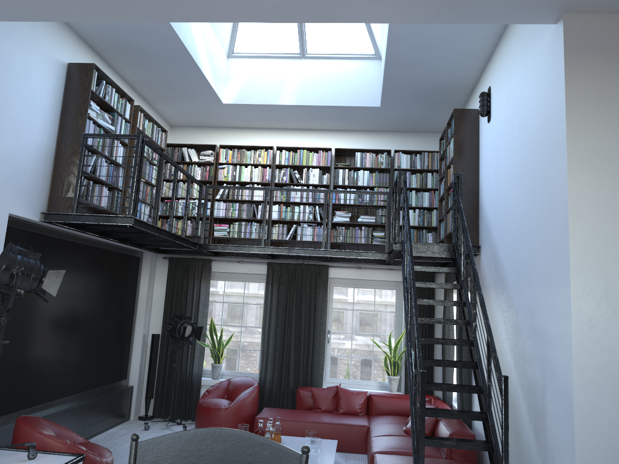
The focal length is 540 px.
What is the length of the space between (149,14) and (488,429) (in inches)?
160

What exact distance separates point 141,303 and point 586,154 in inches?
256

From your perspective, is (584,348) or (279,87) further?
(279,87)

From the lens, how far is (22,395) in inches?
209

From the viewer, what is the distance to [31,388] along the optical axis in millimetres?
5474

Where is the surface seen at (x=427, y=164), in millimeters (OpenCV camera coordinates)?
(1756, -686, 8000)

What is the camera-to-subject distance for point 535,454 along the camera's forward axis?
3.88 metres

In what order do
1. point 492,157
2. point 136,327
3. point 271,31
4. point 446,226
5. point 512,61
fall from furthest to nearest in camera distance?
point 136,327 → point 271,31 → point 446,226 → point 492,157 → point 512,61

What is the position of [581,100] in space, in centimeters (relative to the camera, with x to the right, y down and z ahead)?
(181, -73, 356)

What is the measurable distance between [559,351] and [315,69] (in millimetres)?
5270

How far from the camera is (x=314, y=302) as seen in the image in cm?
791

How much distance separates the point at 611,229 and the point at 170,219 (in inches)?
183

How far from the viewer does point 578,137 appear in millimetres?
3516

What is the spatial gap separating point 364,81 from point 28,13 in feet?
14.7

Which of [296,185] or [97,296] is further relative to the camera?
[296,185]

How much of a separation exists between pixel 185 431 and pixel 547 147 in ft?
11.4

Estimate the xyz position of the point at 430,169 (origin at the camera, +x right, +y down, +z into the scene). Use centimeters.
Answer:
(179, -61, 796)

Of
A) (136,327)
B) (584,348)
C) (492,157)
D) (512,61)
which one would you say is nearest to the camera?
(584,348)

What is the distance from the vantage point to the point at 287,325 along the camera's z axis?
7.89 meters

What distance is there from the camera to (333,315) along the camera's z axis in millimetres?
8125

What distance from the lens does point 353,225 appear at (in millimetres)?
8048

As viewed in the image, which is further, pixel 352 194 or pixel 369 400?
pixel 352 194

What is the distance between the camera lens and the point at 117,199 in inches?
250
